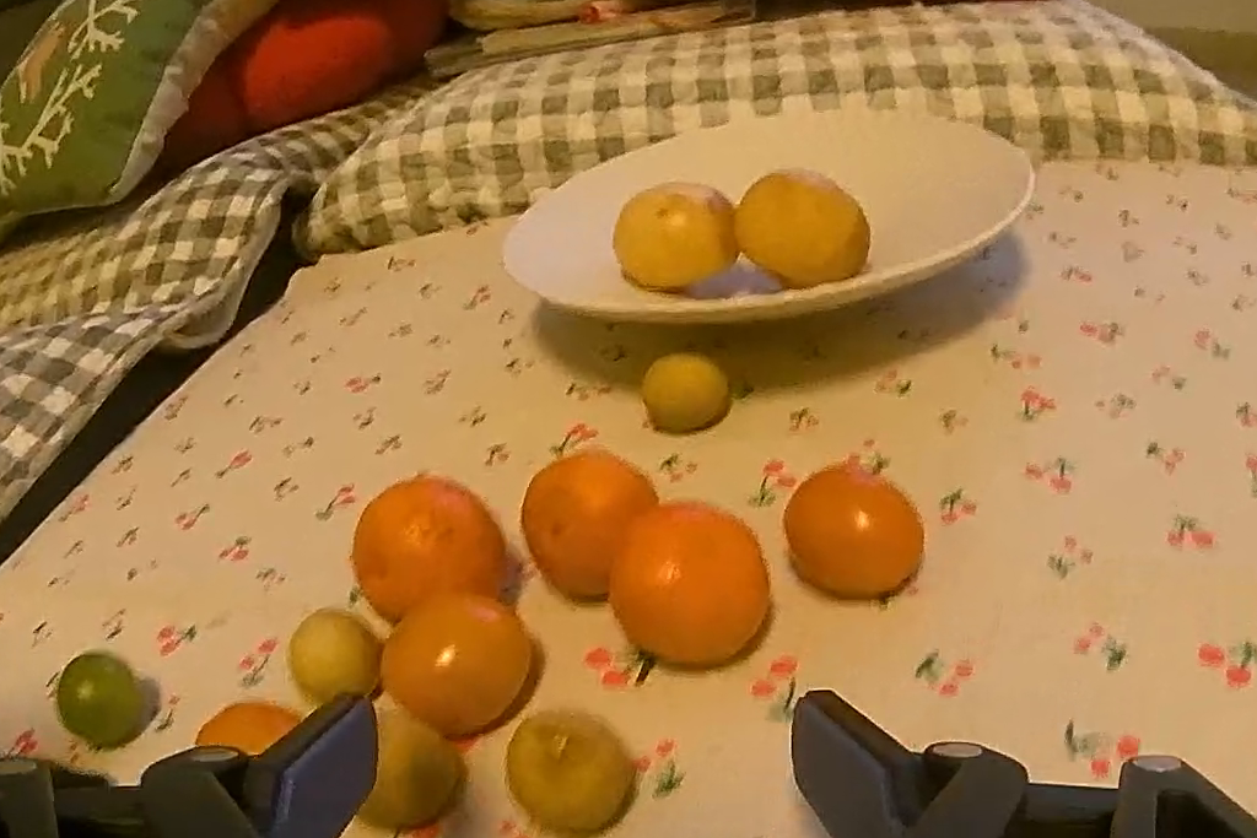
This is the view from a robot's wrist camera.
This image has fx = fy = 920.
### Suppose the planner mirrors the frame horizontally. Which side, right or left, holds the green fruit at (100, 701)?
right

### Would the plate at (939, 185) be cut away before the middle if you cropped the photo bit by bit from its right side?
yes

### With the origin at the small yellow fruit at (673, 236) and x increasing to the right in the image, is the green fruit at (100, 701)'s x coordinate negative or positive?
negative

